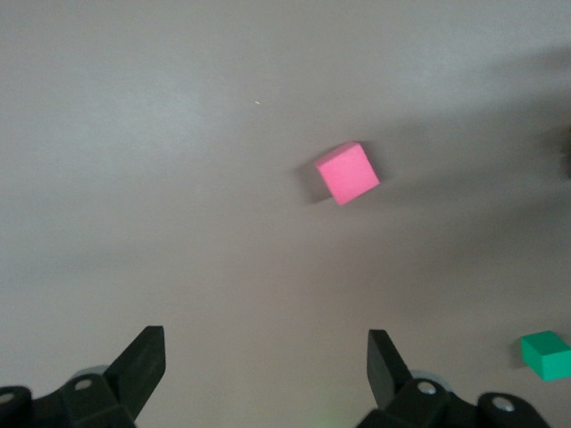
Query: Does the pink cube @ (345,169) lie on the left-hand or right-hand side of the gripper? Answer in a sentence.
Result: Relative to the gripper, the pink cube @ (345,169) is on the right.
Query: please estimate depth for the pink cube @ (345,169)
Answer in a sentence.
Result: Looking through the camera, the pink cube @ (345,169) is about 17.4 inches away.
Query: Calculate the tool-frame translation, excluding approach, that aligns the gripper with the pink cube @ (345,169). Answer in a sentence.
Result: In the gripper's frame, pointing the fingers straight at the pink cube @ (345,169) calls for a shift of 3.3 inches right and 3.9 inches up.
